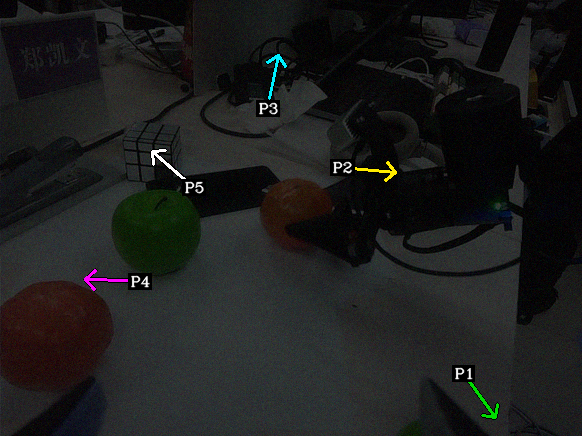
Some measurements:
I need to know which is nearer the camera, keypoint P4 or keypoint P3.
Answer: Keypoint P4 is nearer.
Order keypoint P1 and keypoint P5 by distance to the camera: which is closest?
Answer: Keypoint P1, by the look of it.
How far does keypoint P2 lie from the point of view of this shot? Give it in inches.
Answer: Maybe 14.8 in.
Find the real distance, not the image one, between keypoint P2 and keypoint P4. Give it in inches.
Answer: Looks like 12.1 in.
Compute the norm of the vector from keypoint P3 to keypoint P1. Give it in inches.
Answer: Somewhere around 31.5 in.
